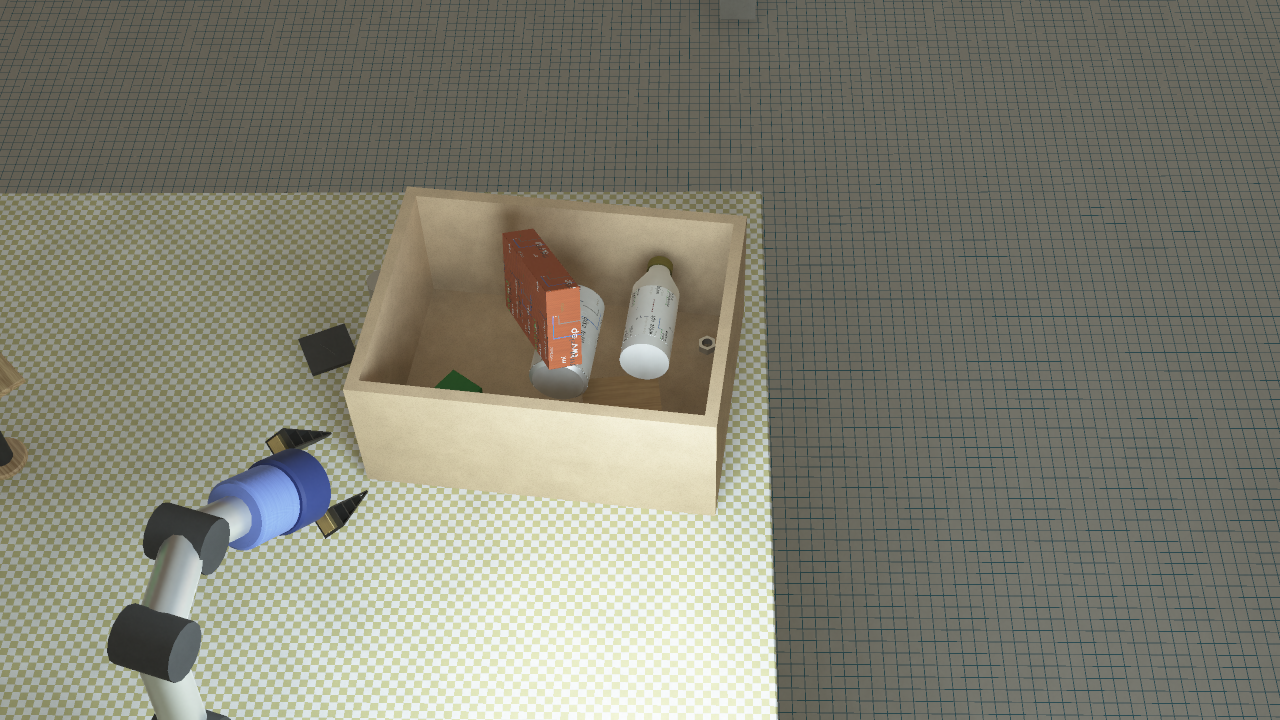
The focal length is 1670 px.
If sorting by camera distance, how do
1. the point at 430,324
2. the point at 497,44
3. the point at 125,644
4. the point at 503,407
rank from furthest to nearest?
1. the point at 497,44
2. the point at 430,324
3. the point at 503,407
4. the point at 125,644

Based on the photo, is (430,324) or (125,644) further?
(430,324)

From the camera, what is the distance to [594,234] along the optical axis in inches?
77.13

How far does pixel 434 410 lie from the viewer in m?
1.79

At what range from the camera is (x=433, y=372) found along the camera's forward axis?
2002mm

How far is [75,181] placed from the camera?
307.7cm

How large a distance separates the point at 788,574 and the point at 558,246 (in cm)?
77.7

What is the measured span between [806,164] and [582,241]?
116.2 centimetres

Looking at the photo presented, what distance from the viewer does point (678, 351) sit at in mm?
2011

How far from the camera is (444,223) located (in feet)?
6.50

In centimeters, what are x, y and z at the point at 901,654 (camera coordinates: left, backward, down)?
(-38.1, -243.7, 42.9)

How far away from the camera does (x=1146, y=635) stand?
244.5cm

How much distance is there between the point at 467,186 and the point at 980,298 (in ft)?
3.08

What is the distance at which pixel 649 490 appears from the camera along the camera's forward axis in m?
1.85

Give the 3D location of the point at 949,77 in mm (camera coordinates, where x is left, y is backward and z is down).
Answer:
(-589, -3182, -537)

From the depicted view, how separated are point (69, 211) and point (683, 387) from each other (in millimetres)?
854

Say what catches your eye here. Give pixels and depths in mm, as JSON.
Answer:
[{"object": "tile", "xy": [328, 349], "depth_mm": 2025}]
